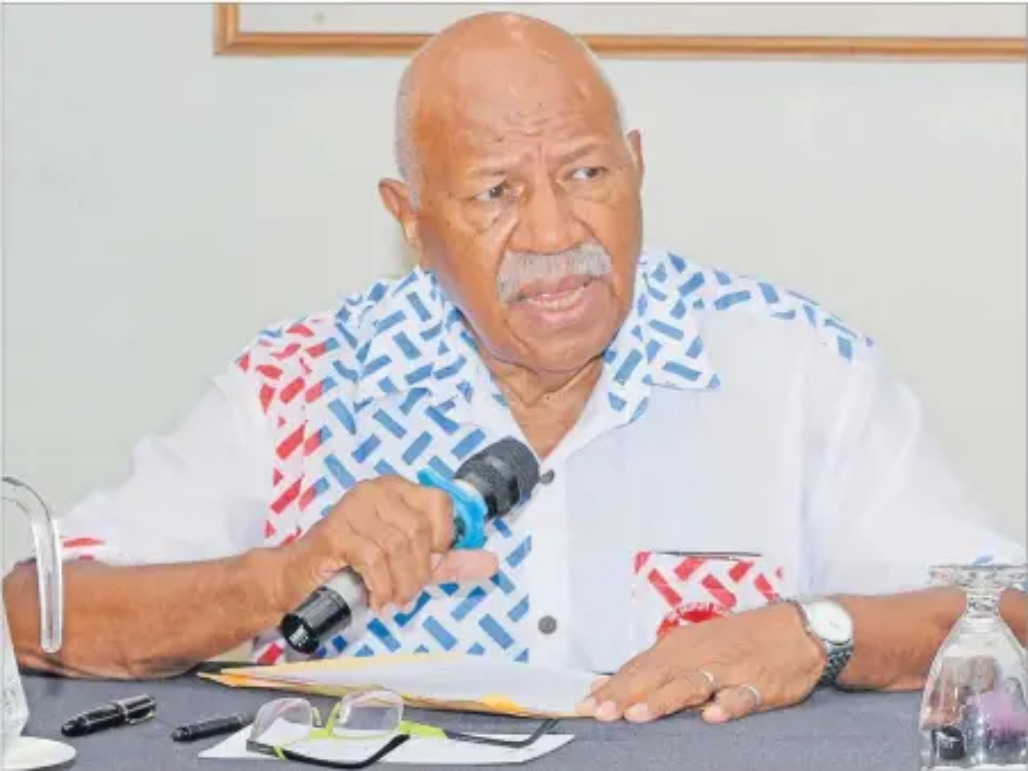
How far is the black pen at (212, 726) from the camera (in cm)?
223.8
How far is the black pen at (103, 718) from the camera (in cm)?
228.7
